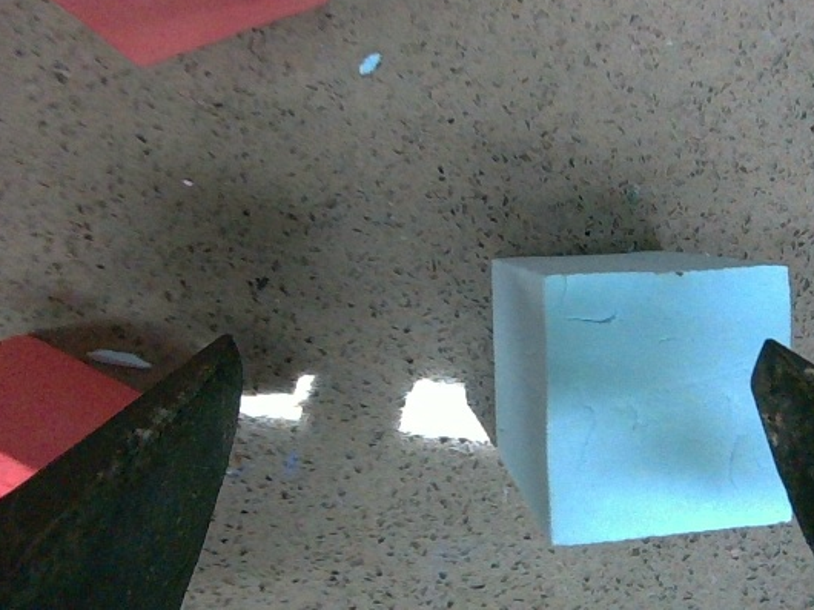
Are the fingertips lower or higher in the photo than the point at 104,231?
Lower.
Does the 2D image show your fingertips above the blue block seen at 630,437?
Yes.
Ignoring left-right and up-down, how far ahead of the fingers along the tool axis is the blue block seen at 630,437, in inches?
Approx. 0.6 inches.
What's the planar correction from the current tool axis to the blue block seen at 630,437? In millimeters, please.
32 millimeters to the right, 35 millimeters down.
